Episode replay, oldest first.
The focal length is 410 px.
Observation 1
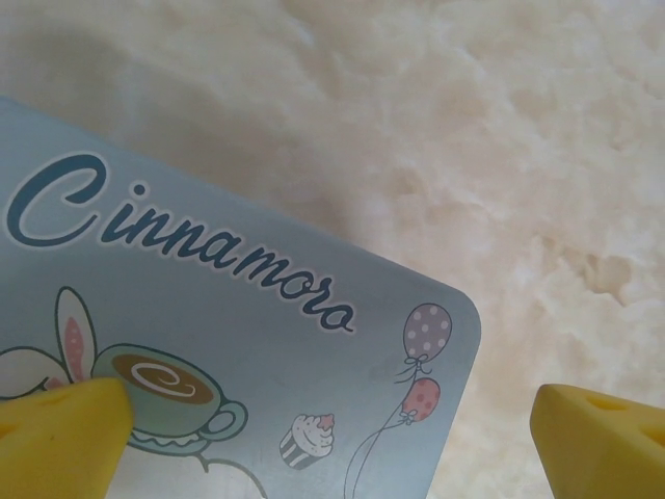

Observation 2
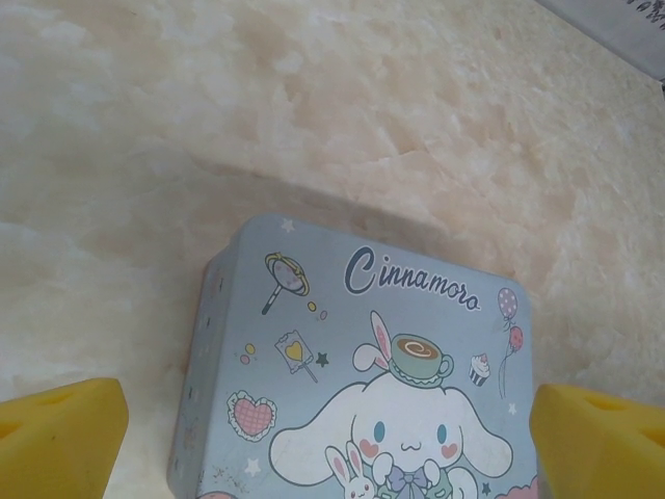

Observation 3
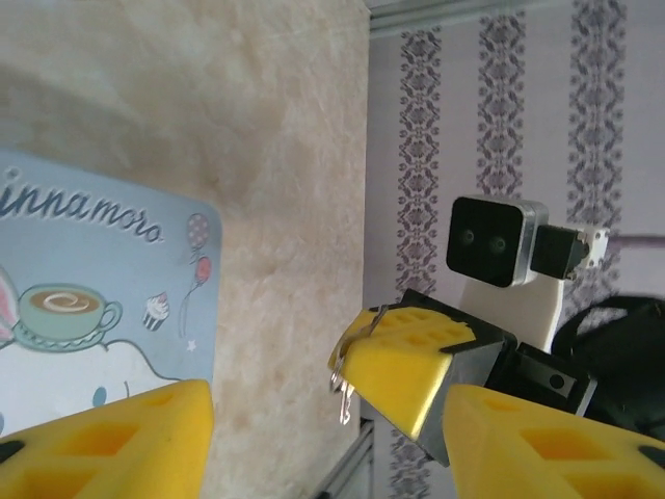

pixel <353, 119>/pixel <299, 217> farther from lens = Pixel <353, 119>.
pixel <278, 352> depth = 423mm.
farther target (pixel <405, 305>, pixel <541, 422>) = Pixel <405, 305>.
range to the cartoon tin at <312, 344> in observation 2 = 165mm.
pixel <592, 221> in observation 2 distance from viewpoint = 431mm.
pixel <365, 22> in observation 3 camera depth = 655mm.
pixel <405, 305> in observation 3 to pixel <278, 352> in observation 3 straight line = 248mm.
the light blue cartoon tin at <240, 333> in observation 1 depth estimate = 98mm.
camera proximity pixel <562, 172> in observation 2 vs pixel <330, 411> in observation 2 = Pixel <330, 411> in observation 2.
